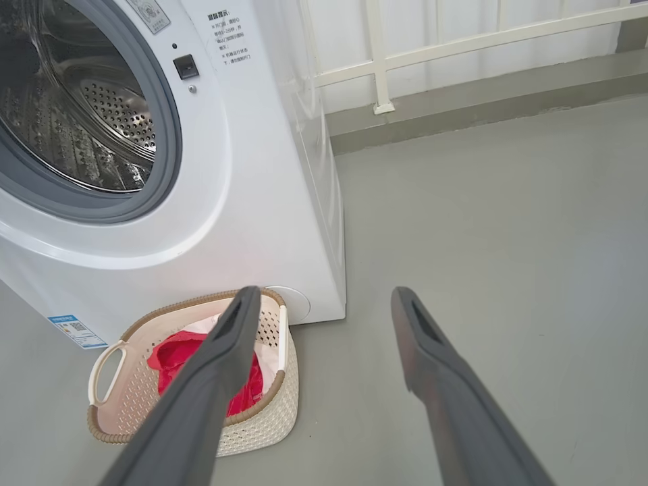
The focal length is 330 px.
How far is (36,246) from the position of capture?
0.522 metres

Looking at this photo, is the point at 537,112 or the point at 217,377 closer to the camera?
the point at 217,377

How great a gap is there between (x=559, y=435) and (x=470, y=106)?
102.0 cm

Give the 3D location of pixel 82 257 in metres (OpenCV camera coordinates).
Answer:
(-0.401, 0.023, 0.539)

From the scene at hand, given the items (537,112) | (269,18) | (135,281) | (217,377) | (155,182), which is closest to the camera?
(217,377)

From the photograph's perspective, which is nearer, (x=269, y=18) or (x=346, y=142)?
(x=269, y=18)

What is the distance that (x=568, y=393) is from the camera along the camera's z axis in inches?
17.17

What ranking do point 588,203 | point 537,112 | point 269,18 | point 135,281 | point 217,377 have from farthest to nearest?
1. point 537,112
2. point 588,203
3. point 135,281
4. point 269,18
5. point 217,377

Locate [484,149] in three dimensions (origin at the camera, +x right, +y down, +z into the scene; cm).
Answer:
(47.1, -27.5, 101.7)

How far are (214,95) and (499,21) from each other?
3.756ft

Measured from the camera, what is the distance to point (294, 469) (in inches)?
17.45

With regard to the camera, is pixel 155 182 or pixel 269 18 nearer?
pixel 269 18

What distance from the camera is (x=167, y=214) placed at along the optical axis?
491 mm

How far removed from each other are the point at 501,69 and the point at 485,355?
1149 millimetres

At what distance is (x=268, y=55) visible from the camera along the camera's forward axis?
35.3 cm

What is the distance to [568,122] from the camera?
102.6 centimetres

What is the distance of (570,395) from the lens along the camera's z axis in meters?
0.433

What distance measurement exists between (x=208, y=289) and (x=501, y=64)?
1.281 metres

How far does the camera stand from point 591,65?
3.759 feet

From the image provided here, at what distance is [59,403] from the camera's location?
62.9 cm

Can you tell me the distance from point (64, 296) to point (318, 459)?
20.97 inches

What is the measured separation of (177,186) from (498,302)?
549 millimetres

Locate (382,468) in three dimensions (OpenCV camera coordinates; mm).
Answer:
(77, 297, 419)
